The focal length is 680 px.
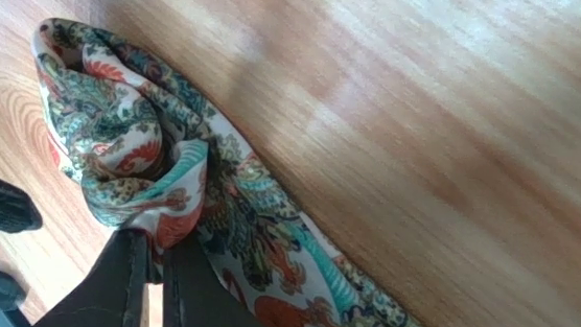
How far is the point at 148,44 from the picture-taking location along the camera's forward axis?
0.130 m

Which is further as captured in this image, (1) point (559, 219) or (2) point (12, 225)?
(2) point (12, 225)

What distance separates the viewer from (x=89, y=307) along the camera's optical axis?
9.2 cm

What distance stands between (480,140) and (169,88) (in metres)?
0.060

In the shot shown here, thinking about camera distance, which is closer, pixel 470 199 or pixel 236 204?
pixel 470 199

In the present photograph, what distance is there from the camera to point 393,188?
104 millimetres

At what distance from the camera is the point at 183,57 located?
0.409 feet

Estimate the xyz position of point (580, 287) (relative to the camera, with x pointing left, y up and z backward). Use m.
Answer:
(-0.035, -0.015, -0.091)

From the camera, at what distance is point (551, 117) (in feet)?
0.269

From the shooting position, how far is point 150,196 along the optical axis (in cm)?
12.1

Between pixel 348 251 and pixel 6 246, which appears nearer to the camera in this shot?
pixel 348 251

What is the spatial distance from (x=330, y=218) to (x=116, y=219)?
0.131 feet

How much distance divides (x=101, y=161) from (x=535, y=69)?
0.075m

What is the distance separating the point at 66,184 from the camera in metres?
0.198

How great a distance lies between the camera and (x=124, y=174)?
0.408 ft

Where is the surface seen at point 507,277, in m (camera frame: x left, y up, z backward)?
(-0.029, -0.015, -0.098)

